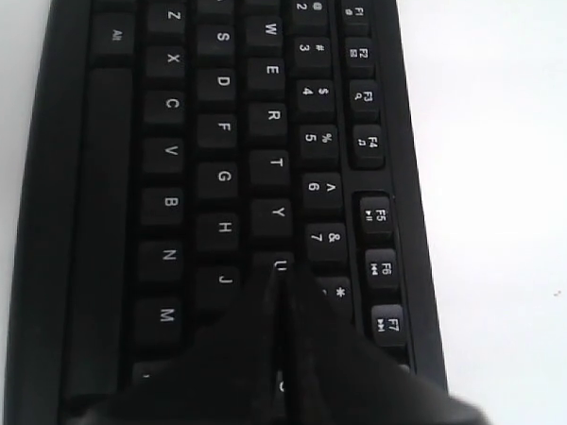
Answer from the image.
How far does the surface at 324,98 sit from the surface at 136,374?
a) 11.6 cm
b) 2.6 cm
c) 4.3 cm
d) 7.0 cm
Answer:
a) 11.6 cm
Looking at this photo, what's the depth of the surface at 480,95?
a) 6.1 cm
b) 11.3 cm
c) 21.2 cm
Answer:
c) 21.2 cm
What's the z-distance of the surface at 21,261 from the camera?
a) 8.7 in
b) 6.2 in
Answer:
b) 6.2 in
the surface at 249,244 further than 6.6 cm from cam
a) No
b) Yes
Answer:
b) Yes
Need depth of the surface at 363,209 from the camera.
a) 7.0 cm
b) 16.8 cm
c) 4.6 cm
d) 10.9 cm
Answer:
b) 16.8 cm
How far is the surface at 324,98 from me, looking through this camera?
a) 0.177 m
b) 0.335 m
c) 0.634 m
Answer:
a) 0.177 m
